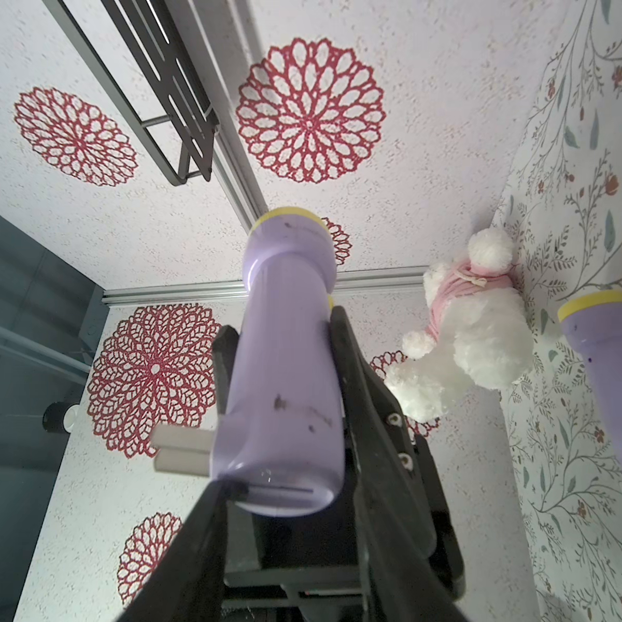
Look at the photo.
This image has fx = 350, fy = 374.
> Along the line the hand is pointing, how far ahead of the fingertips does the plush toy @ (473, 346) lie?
0.244m
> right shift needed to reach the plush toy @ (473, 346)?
yes
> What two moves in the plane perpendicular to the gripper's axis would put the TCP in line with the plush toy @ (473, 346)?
right 0.187m; down 0.109m
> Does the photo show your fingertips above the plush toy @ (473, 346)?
no
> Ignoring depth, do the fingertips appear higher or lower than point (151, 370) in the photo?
lower
